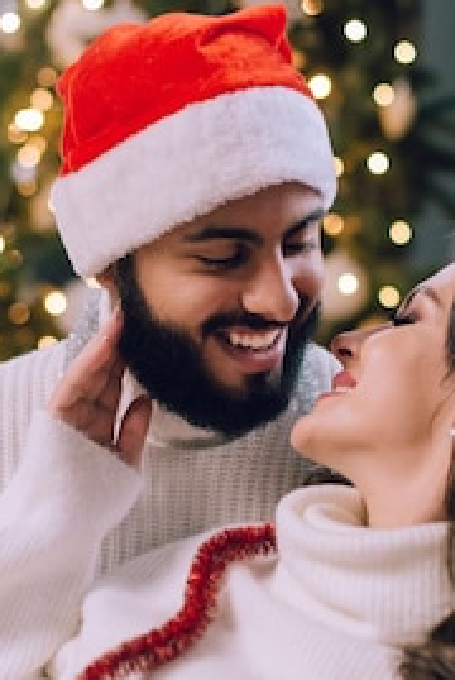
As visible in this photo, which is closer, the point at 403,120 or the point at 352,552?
the point at 352,552

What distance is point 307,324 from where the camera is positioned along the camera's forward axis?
179cm

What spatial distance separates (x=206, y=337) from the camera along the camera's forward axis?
1721 millimetres

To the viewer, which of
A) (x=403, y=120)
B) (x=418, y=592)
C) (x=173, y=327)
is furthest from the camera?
(x=403, y=120)

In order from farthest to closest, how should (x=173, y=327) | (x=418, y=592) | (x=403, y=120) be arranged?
(x=403, y=120)
(x=173, y=327)
(x=418, y=592)

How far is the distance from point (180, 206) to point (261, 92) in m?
0.15

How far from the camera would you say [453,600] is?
1.34 metres

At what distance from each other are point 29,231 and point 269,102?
1.38 m

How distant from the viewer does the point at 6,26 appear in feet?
10.5

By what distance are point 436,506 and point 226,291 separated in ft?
1.36

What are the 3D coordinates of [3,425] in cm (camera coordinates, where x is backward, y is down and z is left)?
(-174, 9, 23)

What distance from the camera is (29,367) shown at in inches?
70.8

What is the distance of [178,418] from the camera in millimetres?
1724

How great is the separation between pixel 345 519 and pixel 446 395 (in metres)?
0.14

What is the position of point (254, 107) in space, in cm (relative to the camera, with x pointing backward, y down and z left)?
(-178, -24, -3)

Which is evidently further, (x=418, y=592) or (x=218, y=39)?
(x=218, y=39)

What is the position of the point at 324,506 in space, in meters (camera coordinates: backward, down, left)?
(-1.48, 0.15, -0.08)

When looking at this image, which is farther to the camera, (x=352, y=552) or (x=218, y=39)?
(x=218, y=39)

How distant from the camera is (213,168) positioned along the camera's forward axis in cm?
174

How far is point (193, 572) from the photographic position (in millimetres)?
1508

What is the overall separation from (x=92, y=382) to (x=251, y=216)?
0.26 metres

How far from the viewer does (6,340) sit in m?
3.11

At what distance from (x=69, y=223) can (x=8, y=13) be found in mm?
1437
